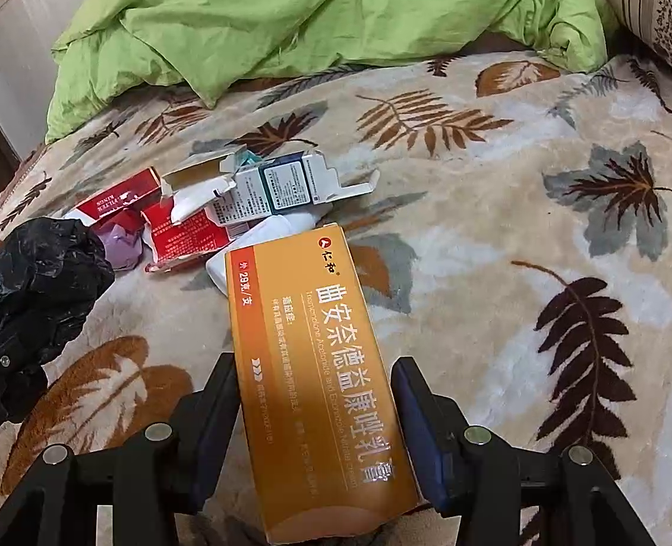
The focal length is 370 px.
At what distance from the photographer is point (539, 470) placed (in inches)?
2.70

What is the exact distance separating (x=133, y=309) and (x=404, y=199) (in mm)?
215

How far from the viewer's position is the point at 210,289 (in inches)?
9.41

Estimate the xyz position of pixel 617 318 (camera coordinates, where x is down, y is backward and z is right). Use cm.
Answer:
(2.6, -16.0, 15.9)

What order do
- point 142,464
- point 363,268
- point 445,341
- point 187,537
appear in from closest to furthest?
1. point 142,464
2. point 187,537
3. point 445,341
4. point 363,268

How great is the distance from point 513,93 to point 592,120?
99mm

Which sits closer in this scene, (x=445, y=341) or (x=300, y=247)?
(x=300, y=247)

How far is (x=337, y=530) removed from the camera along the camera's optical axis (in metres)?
0.09

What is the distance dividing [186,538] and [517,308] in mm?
207

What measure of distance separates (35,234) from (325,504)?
0.552 ft

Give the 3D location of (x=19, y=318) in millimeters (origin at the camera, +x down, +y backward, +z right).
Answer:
(22, -122, -147)

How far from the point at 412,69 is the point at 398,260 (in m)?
0.34

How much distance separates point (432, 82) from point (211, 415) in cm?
44.1

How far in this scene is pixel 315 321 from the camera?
4.61 inches

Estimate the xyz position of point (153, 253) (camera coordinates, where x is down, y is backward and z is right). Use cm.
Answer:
(-1.5, -26.6, -14.6)

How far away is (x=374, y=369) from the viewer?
0.11m

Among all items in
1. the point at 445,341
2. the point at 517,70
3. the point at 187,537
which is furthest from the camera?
the point at 517,70

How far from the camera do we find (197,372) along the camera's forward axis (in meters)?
0.20

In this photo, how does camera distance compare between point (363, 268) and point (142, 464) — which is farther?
point (363, 268)

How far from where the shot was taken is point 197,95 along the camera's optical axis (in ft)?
1.61

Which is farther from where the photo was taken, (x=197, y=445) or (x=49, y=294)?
(x=49, y=294)

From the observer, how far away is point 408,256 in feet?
0.74

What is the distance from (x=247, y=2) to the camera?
0.40m
